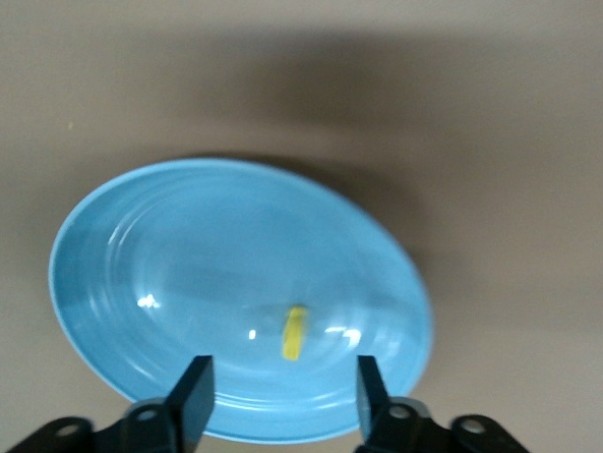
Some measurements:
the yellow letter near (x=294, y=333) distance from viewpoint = 0.220 meters.
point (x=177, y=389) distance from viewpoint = 0.130 meters.
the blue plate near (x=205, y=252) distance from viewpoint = 0.208 meters.
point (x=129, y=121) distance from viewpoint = 0.180 meters.
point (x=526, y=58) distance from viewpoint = 0.148 meters.
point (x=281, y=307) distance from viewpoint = 0.221 meters.
